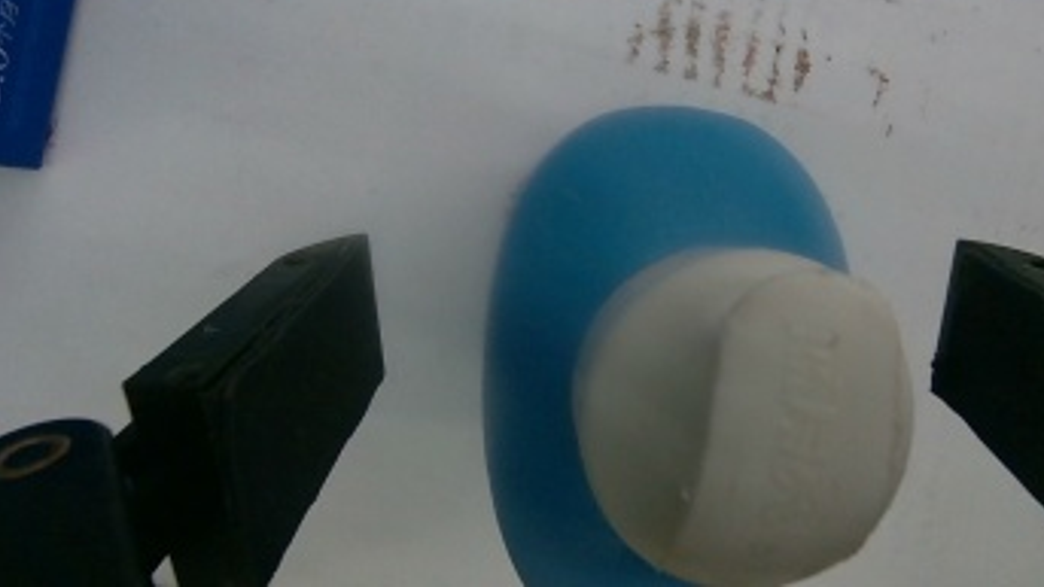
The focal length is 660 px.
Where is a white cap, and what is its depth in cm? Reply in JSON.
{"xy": [744, 402], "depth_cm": 5.2}
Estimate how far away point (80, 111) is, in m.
0.224
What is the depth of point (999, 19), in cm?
26.8
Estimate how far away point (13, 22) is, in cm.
19.8
